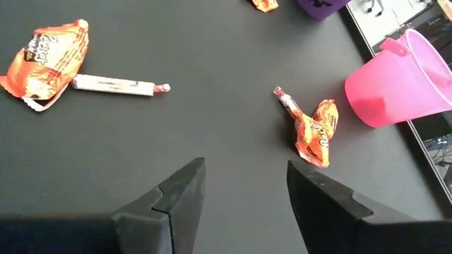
I need the distance between the fingertips and the thin pale stick at (286, 100). Round it.
Answer:
0.22 m
how far ahead along the gripper direction is the crinkly red-orange wrapped candy at (316, 132)
Round it.
Answer:
0.16 m
sideways move needed to align with the crinkly red-orange wrapped candy at (316, 132)? Round it.
Answer:
0.10 m to the right
